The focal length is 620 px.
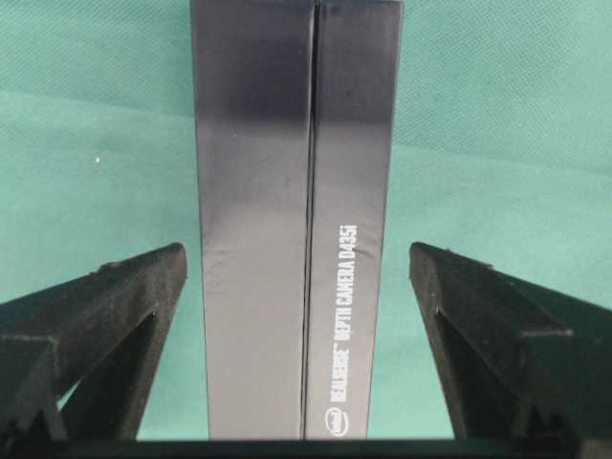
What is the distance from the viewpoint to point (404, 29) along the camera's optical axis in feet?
0.78

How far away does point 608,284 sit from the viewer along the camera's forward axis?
27.8 cm

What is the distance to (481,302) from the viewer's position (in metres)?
0.11

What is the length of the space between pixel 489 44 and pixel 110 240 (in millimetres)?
176

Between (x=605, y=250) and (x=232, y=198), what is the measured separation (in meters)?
0.18

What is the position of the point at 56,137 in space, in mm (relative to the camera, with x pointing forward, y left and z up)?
(253, 100, 41)

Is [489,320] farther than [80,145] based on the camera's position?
No

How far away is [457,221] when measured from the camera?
0.27 meters

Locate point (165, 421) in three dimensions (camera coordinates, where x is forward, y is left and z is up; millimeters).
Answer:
(311, 68, -92)

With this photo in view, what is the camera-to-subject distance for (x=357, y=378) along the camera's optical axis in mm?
193

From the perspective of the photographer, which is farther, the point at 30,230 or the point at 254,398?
the point at 30,230

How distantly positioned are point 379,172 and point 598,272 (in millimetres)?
159

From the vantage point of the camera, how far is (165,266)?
0.463ft

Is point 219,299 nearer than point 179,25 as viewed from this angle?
Yes

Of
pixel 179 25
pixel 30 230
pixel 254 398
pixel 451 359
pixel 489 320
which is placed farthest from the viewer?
pixel 30 230

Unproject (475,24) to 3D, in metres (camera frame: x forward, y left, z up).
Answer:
(0.236, -0.066, 0.081)

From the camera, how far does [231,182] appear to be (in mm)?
168

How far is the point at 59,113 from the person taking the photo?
0.25 m

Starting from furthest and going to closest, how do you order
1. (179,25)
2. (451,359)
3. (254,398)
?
(179,25) → (254,398) → (451,359)

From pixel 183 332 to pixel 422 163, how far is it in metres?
0.13

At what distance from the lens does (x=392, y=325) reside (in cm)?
28.8
